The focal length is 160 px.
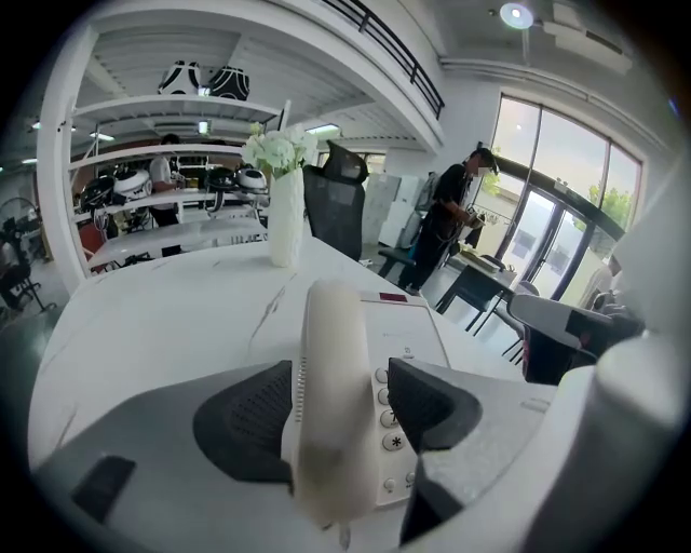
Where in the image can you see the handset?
[329, 389]

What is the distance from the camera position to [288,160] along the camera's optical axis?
0.677ft

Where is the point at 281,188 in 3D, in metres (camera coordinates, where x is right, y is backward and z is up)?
(-0.111, -0.262, 0.160)

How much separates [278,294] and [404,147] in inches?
175.75

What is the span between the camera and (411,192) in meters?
3.08

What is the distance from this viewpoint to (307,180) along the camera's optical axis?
1.870 ft

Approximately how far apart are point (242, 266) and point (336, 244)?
1.907ft

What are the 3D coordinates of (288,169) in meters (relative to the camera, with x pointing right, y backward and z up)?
(-0.094, -0.245, 0.188)

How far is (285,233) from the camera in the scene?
0.30 m

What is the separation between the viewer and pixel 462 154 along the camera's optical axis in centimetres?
240.9

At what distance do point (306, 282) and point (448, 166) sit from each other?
4.02 metres

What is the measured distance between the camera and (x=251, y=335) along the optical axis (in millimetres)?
190

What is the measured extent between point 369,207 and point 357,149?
6.614ft

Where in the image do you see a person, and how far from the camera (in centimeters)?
(447, 216), 115.9 centimeters

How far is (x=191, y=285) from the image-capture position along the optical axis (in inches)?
9.10

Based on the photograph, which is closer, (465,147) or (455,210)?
(455,210)

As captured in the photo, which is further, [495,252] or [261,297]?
[495,252]

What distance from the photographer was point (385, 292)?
13.70 inches

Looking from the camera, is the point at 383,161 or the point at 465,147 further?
the point at 383,161
